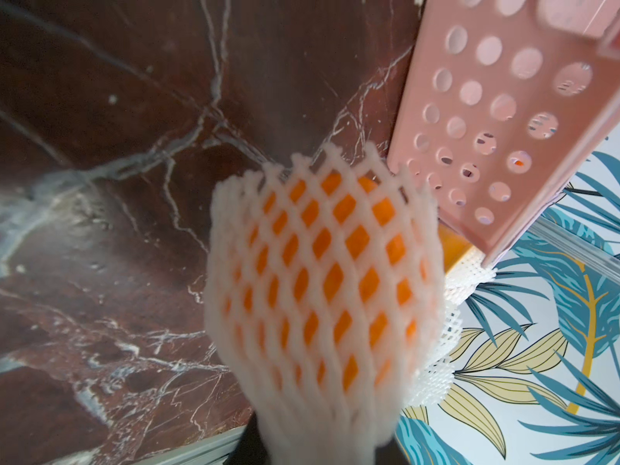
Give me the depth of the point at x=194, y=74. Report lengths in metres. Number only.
0.078
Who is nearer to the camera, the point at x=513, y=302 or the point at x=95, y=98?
point at x=95, y=98
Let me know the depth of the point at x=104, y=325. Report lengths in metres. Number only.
0.110
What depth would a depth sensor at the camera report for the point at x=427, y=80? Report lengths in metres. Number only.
0.126
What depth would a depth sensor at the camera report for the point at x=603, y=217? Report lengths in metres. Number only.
0.581
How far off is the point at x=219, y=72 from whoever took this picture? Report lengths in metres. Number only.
0.081
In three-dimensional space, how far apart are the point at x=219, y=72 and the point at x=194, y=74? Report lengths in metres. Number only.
0.008
